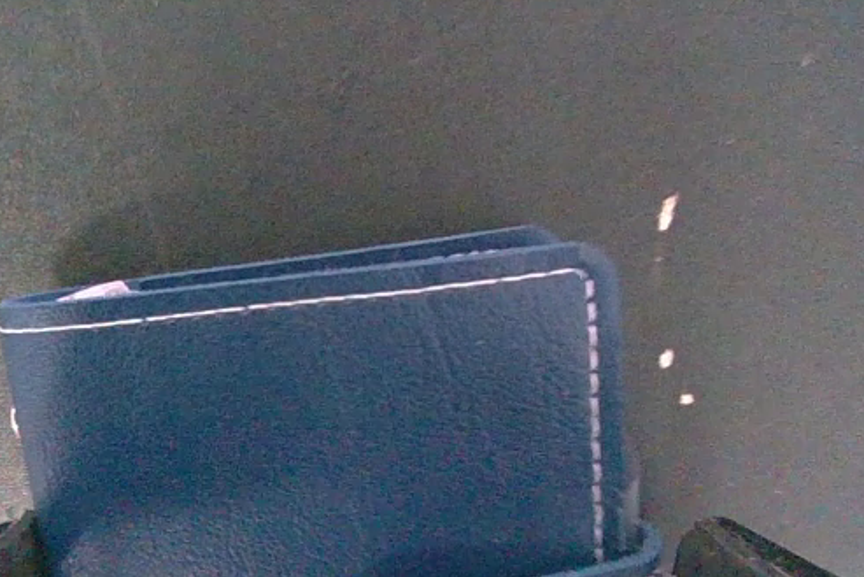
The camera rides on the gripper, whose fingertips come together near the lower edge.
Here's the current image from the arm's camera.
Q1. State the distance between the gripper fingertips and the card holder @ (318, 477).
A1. 23 millimeters

